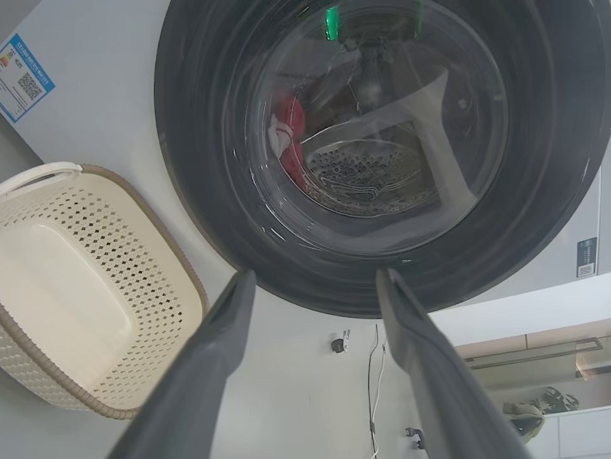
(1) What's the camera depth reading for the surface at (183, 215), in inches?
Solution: 18.2 inches
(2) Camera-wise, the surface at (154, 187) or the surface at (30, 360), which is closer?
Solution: the surface at (30, 360)
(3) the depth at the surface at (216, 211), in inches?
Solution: 16.3 inches
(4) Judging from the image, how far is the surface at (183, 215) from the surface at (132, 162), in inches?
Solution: 3.8 inches
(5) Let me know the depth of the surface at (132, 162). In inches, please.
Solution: 16.7 inches
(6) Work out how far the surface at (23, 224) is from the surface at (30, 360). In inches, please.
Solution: 9.1 inches
